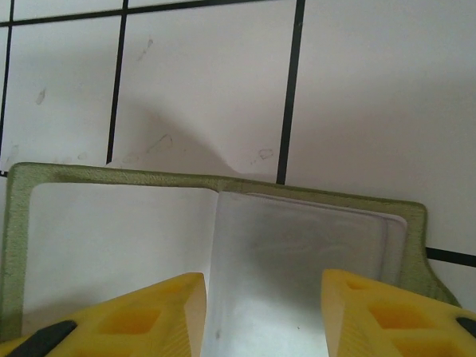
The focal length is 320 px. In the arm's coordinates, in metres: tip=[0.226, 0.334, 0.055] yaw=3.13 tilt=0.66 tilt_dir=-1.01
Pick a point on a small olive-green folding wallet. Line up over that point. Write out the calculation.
Small olive-green folding wallet: pixel (417, 278)
Going straight down, the gripper lands at: (299, 261)
Error right in the image ≈ 0.044 m
Error up in the image ≈ -0.003 m
Image right, in the arm's axes = (cos(yaw), sin(yaw)) = (cos(3.13), sin(3.13)) = (-1.000, 0.012)
Image up, in the arm's axes = (-sin(yaw), cos(yaw)) = (-0.012, -1.000)
Move = error right · image right + error up · image up = 0.044 · (-1.000, 0.012) + (-0.003) · (-0.012, -1.000) = (-0.044, 0.004) m
Goal = tip + move = (0.226, 0.334) + (-0.044, 0.004) = (0.182, 0.338) m
Distance to move = √((-0.044)² + 0.004²) = 0.044 m
Already lined up (within 0.02 m)? 0.044 ≥ 0.02, so no
